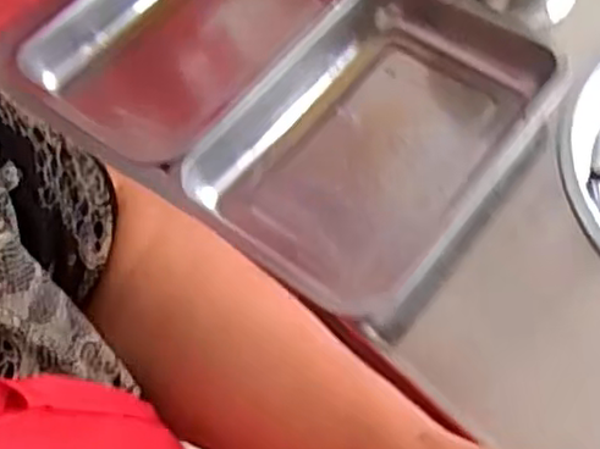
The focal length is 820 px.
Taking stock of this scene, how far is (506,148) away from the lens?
0.675 meters

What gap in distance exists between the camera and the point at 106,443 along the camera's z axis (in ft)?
0.866

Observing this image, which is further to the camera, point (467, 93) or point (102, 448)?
point (467, 93)

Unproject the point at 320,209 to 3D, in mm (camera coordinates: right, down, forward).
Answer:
(18, -13, 695)

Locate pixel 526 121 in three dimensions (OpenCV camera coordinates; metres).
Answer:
(0.188, -0.086, 0.673)

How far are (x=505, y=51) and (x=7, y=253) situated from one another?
0.582m

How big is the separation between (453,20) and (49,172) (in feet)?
1.787

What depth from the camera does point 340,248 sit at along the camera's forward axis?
0.673 m

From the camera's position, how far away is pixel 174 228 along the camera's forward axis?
14.86 inches

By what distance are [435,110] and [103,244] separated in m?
0.453

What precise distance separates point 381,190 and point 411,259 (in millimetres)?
72

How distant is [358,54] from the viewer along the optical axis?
798 mm

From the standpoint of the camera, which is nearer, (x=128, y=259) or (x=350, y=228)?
(x=128, y=259)

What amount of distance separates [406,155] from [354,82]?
10.2 centimetres

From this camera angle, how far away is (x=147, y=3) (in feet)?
2.863

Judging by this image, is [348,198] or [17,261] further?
[348,198]

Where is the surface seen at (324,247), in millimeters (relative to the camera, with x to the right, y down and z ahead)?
(20, 18, 672)

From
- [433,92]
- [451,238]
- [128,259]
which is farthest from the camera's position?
[433,92]

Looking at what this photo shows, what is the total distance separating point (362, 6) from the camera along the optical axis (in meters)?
0.778

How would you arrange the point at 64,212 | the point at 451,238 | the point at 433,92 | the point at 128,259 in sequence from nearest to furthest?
the point at 64,212, the point at 128,259, the point at 451,238, the point at 433,92

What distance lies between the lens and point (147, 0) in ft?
2.855

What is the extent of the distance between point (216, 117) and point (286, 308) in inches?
13.92

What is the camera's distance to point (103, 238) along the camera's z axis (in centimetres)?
34.7
